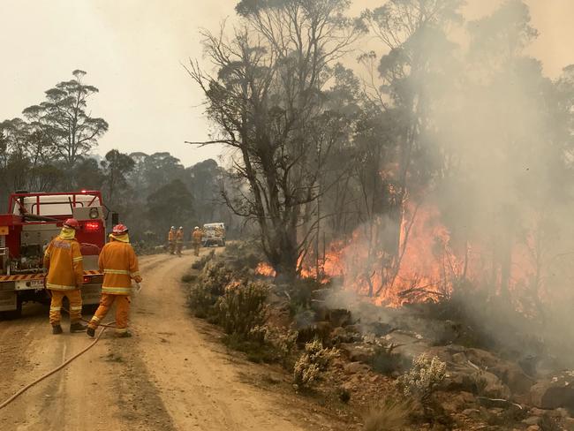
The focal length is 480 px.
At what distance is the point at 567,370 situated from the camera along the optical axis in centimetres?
862

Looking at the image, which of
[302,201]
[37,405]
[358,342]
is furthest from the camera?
[302,201]

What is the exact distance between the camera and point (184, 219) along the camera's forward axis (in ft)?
158

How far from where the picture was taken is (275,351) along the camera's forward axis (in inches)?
328

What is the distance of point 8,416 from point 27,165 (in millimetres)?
29730

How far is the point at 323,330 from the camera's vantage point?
9.82m

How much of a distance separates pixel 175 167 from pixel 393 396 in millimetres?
64817

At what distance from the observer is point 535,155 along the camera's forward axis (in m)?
19.2

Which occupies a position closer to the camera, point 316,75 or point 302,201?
point 302,201

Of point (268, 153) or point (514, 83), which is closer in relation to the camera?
point (268, 153)

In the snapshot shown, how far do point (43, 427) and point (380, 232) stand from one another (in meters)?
19.5

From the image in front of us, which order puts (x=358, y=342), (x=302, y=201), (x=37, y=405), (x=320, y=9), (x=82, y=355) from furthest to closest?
(x=320, y=9), (x=302, y=201), (x=358, y=342), (x=82, y=355), (x=37, y=405)

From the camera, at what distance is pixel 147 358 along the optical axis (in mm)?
6730

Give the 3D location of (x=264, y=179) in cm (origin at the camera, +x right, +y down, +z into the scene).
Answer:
(-79, -126, 1691)

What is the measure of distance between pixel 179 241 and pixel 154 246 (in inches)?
338

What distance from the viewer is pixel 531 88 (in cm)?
2075

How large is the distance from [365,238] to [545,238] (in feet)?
28.4

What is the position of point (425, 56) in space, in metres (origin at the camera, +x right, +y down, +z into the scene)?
(6.83, -7.88, 23.69)

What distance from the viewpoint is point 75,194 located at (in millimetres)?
10945

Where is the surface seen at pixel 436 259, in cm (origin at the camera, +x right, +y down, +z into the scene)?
(642, 187, 2055)

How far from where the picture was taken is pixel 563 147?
64.6 feet

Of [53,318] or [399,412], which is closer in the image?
[399,412]

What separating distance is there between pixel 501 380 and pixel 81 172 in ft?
120
